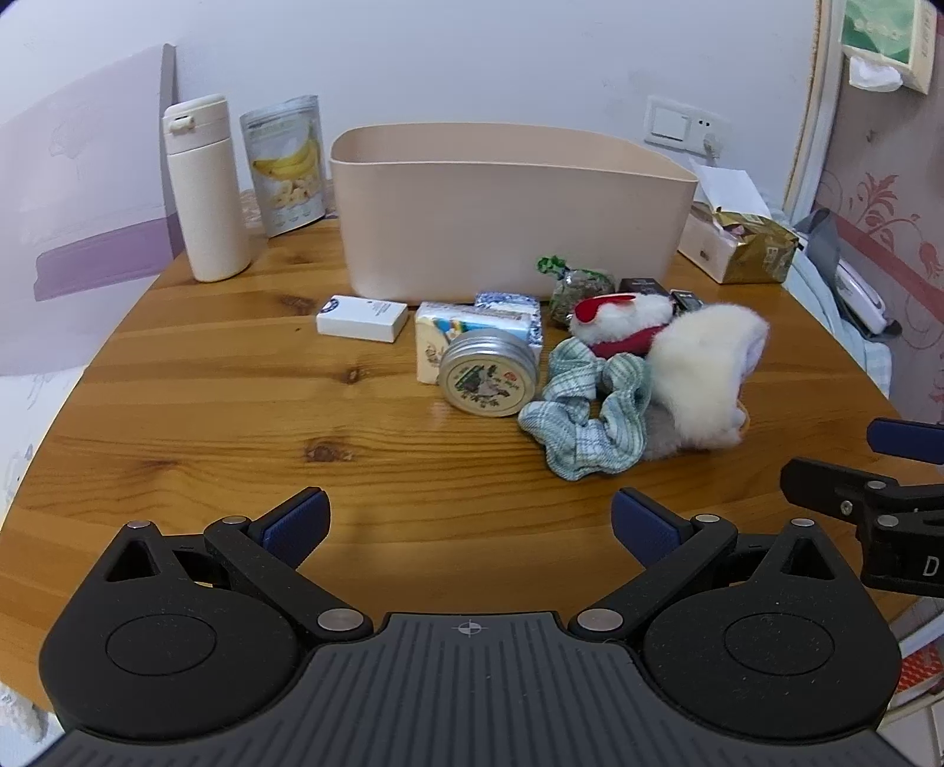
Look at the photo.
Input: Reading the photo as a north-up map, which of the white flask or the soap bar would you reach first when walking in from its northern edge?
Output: the white flask
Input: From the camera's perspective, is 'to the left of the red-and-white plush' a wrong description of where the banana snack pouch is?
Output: no
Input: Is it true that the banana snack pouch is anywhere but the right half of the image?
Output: yes
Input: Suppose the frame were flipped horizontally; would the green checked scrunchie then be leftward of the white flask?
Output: yes
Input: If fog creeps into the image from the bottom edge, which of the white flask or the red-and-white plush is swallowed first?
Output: the red-and-white plush
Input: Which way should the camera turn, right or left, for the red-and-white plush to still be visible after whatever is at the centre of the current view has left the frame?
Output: right
